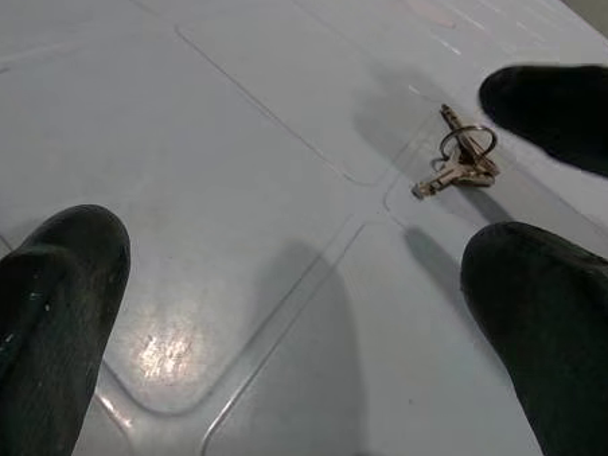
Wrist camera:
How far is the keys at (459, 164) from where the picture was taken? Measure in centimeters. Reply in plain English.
The keys at (459, 164) sit 23.2 cm from the camera.
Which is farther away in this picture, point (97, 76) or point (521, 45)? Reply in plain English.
Of point (97, 76) and point (521, 45), the one with the larger depth is point (521, 45).
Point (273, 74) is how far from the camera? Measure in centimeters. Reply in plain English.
In this image, the depth of point (273, 74) is roughly 22.5 cm.
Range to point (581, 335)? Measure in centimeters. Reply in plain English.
The photo places point (581, 335) at a depth of 7.5 cm.
